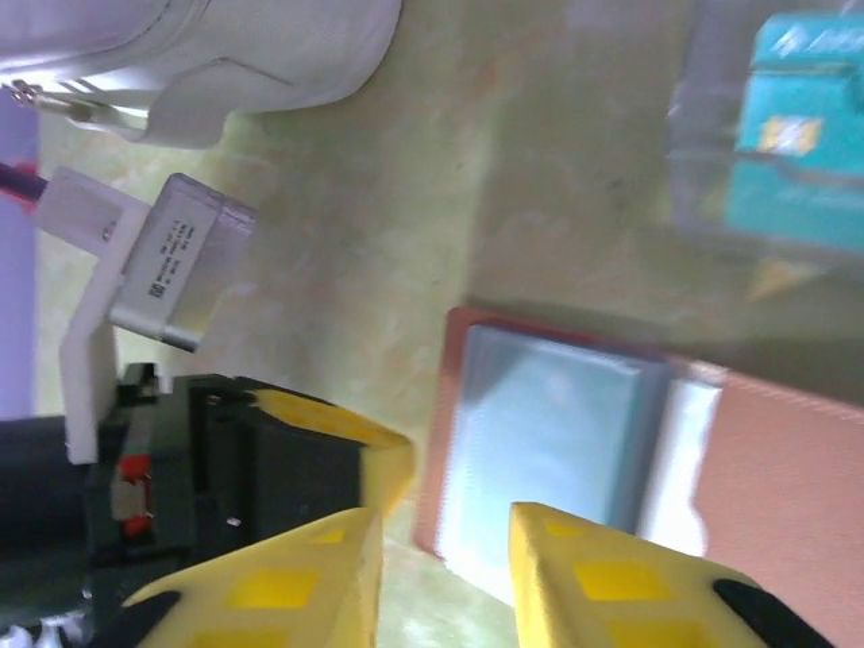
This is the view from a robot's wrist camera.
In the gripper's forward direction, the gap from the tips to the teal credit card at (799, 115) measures 0.06 m.
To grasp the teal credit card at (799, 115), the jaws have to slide right.
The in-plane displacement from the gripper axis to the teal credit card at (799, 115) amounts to 0.08 m right and 0.07 m up.
